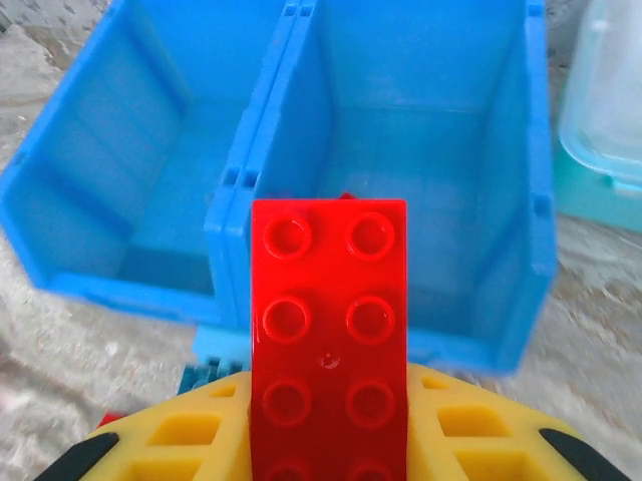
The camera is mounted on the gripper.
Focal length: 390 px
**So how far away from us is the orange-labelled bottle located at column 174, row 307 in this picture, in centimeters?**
no orange-labelled bottle visible

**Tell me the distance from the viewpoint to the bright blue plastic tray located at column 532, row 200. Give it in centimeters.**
17.7

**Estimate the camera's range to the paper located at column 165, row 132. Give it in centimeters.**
not in the image

